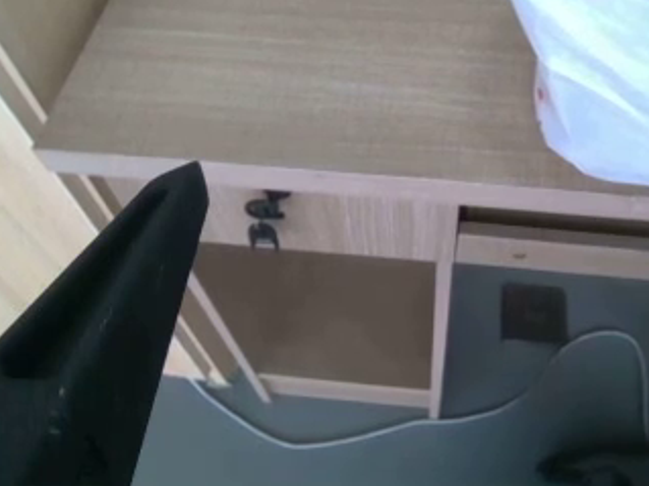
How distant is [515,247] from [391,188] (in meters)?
0.147

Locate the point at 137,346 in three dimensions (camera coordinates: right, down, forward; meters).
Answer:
(-0.027, 0.015, 0.102)

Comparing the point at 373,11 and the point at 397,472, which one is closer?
the point at 373,11

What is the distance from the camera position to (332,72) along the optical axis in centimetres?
53.3

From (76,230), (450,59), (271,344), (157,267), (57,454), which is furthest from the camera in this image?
(271,344)

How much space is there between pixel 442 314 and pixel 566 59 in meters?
0.385

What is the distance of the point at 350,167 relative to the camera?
0.482 metres

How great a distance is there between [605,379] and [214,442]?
2.106ft

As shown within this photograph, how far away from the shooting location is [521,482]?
1.027m

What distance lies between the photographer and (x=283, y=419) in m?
1.122

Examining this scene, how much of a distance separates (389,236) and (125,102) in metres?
0.235

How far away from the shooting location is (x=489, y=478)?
1.037 metres

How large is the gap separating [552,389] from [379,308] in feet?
1.046

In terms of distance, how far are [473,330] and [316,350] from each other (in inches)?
11.42

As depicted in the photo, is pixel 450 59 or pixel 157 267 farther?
pixel 450 59

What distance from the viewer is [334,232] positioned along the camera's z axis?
0.581m

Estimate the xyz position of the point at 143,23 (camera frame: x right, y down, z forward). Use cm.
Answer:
(-15.2, -18.5, 57.9)

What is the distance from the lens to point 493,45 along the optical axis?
1.757ft

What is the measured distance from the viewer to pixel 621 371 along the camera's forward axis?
1.090 metres

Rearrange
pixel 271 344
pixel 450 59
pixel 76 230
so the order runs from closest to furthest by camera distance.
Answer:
pixel 450 59
pixel 76 230
pixel 271 344

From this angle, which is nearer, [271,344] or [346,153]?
[346,153]

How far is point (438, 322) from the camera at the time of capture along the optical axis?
0.757 metres

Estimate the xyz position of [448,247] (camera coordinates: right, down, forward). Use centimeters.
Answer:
(10.7, 0.4, 58.1)
